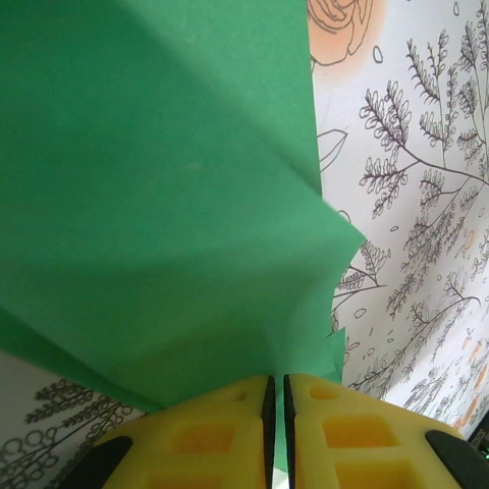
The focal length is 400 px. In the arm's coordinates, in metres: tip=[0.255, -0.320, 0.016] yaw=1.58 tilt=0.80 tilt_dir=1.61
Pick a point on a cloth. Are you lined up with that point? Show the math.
Cloth: pixel (430, 173)
Where the gripper would land if it went straight down: (268, 383)
Error right in the image ≈ 0.072 m
Error up in the image ≈ 0.038 m
Image right, in the arm's axes = (cos(yaw), sin(yaw)) = (cos(1.58), sin(1.58)) = (-0.009, 1.000)
Image up, in the arm's axes = (-sin(yaw), cos(yaw)) = (-1.000, -0.009)
Move = error right * image right + error up * image up = 0.072 * (-0.009, 1.000) + 0.038 * (-1.000, -0.009) = (-0.039, 0.072) m
New position = tip + move = (0.255, -0.320) + (-0.039, 0.072) = (0.216, -0.248) m
Distance to move = sqrt((-0.039)^2 + 0.072^2) = 0.082 m
Lined up (within 0.02 m)? 0.082 >= 0.02, so no
